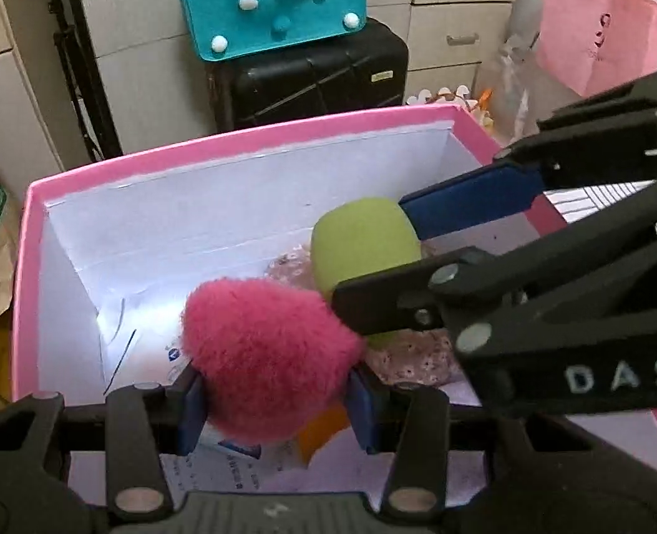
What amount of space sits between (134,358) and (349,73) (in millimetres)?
662

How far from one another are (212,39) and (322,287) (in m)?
0.627

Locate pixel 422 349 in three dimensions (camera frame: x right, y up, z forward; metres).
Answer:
(0.042, -0.036, 0.202)

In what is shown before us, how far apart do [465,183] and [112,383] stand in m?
0.186

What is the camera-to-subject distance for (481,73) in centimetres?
115.4

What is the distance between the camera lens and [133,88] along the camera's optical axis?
2.673 ft

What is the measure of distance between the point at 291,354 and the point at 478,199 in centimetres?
8.1

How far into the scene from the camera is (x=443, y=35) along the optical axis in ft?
3.426

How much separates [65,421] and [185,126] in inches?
37.38

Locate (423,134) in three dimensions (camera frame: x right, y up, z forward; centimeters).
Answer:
(4.7, 6.4, 21.7)

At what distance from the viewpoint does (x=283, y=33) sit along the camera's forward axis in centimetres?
68.4

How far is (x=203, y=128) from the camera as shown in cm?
96.0

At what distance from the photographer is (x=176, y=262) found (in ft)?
0.745

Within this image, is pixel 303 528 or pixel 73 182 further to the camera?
pixel 73 182

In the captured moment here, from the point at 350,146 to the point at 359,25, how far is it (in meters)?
0.627

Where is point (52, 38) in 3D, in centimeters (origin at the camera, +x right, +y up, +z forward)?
(-63.2, 53.9, 85.3)

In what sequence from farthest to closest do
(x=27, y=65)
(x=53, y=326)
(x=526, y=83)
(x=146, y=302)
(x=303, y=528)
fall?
(x=526, y=83)
(x=27, y=65)
(x=146, y=302)
(x=53, y=326)
(x=303, y=528)

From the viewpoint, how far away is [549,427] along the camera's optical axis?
0.278 feet

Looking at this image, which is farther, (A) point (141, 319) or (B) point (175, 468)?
(A) point (141, 319)

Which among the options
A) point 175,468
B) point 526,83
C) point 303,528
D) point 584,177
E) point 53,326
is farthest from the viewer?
point 526,83

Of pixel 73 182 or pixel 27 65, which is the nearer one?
pixel 73 182

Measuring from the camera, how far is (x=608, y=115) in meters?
0.131

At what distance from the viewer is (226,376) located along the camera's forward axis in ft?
0.417
